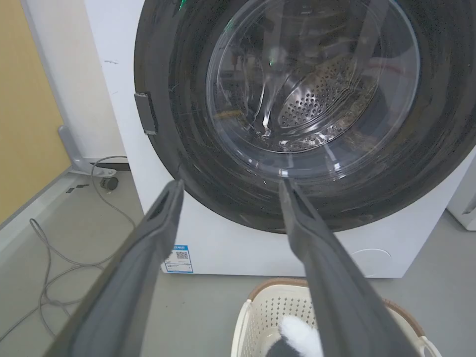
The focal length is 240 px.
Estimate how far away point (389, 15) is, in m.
0.30
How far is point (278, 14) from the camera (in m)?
0.33
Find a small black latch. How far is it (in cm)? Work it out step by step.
Location: (143, 97)
Opposite edges: (141, 92), (152, 134)
Size in pixels = √((152 − 141)² + (134 − 92)²) = 43 px
True size ≈ 6.0 cm
Depth = focal length × true size / size in pixels = 240 × 6.0 / 43 = 33.5 cm
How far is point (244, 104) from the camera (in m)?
0.42
